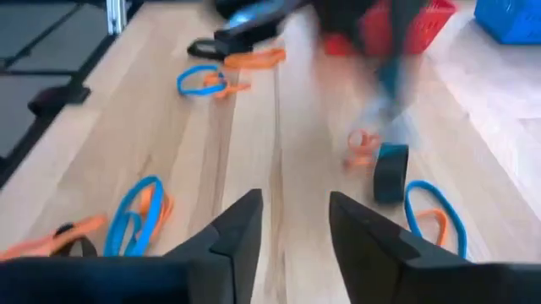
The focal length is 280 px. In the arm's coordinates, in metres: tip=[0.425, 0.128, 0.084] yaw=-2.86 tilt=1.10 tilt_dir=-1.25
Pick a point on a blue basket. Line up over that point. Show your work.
Blue basket: at (508, 17)
Spot straight below the gripper: (299, 277)
Error right in the image ≈ 0.283 m
Error up in the image ≈ 0.303 m
Image right, in the arm's axes = (cos(yaw), sin(yaw)) = (cos(-2.86), sin(-2.86)) = (-0.961, -0.278)
Image up, in the arm's axes = (-sin(yaw), cos(yaw)) = (0.278, -0.961)
Move = error right × image right + error up × image up = 0.283 × (-0.961, -0.278) + 0.303 × (0.278, -0.961) = (-0.188, -0.370) m
New position = tip + move = (0.425, 0.128) + (-0.188, -0.370) = (0.237, -0.242) m
Distance to move = √((-0.188)² + (-0.370)²) = 0.415 m
Lined up to begin with (within 0.02 m)? 0.415 ≥ 0.02, so no
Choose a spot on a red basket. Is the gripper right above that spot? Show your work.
Red basket: at (434, 15)
Spot straight below the gripper: (299, 277)
Error right in the image ≈ 0.170 m
Error up in the image ≈ 0.265 m
Image right, in the arm's axes = (cos(yaw), sin(yaw)) = (cos(-2.86), sin(-2.86)) = (-0.961, -0.278)
Image up, in the arm's axes = (-sin(yaw), cos(yaw)) = (0.278, -0.961)
Move = error right × image right + error up × image up = 0.170 × (-0.961, -0.278) + 0.265 × (0.278, -0.961) = (-0.090, -0.302) m
New position = tip + move = (0.425, 0.128) + (-0.090, -0.302) = (0.335, -0.174) m
Distance to move = √((-0.090)² + (-0.302)²) = 0.315 m
Lined up (within 0.02 m)? 0.315 ≥ 0.02, so no
